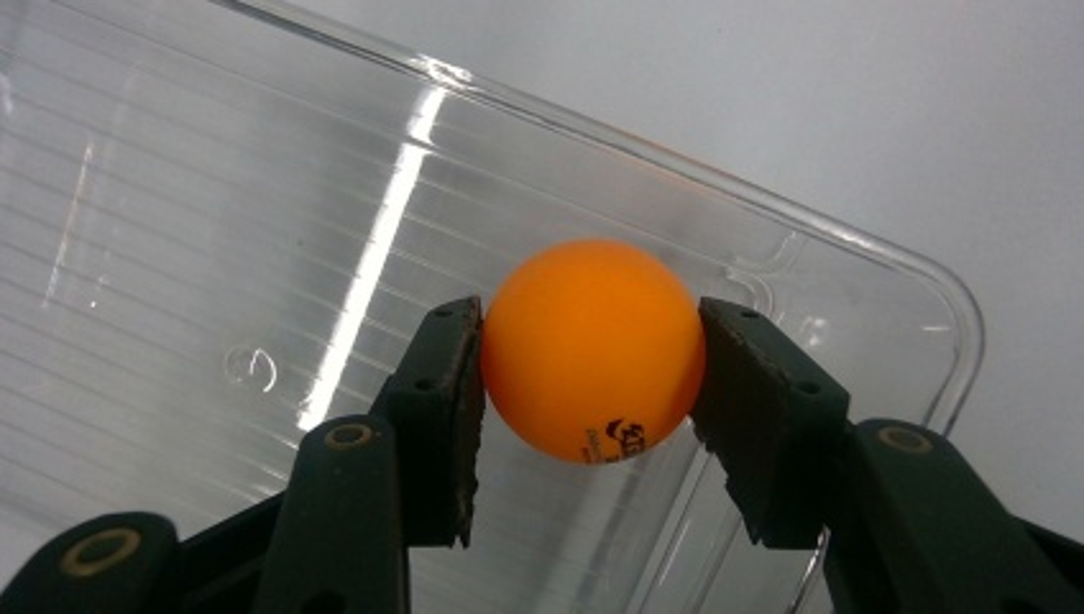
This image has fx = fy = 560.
Question: In the real world, how wide is the orange ball (metres)? Round it.
Answer: around 0.03 m

